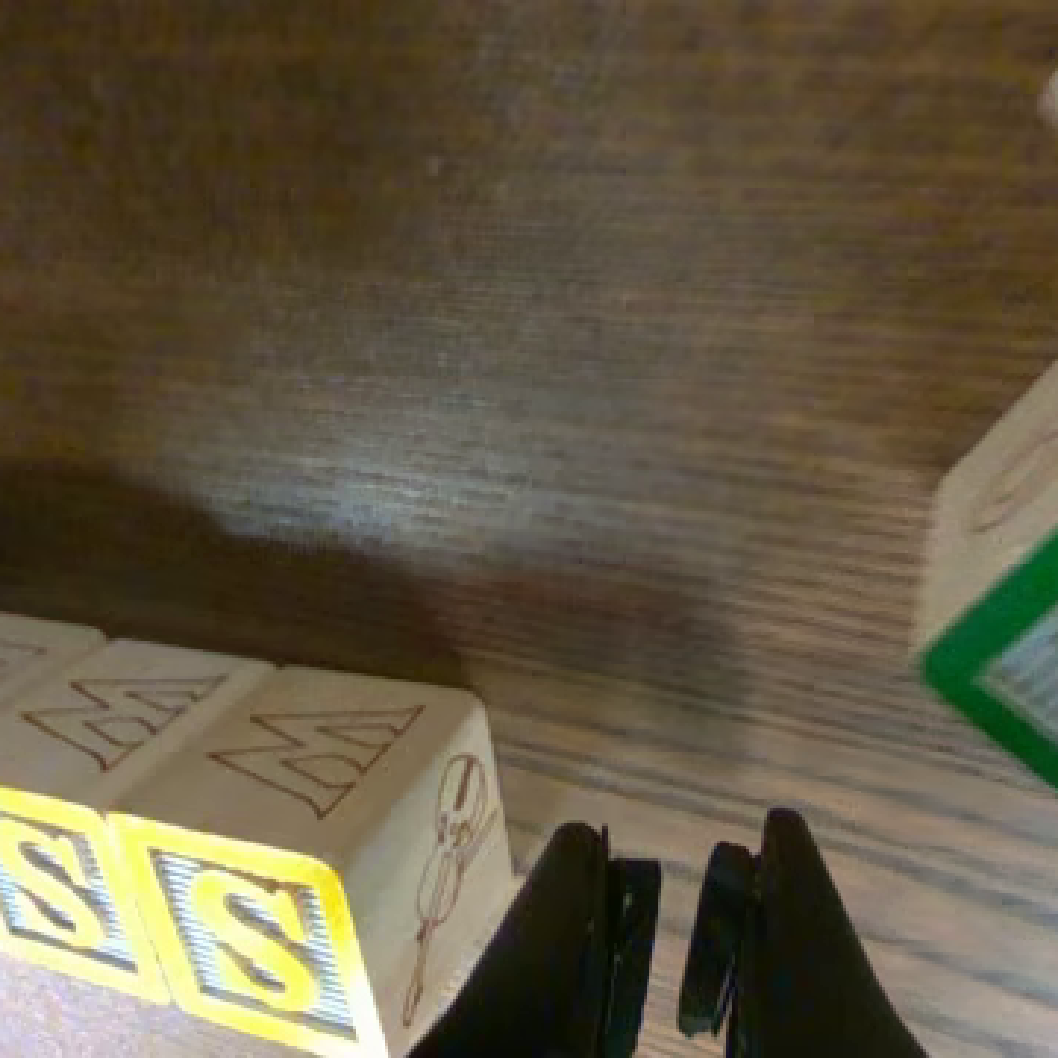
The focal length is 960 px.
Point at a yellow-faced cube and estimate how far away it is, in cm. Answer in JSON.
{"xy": [315, 833], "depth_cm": 9.6}
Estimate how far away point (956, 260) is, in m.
0.079
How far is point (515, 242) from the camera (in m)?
0.092
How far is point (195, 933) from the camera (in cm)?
10.3
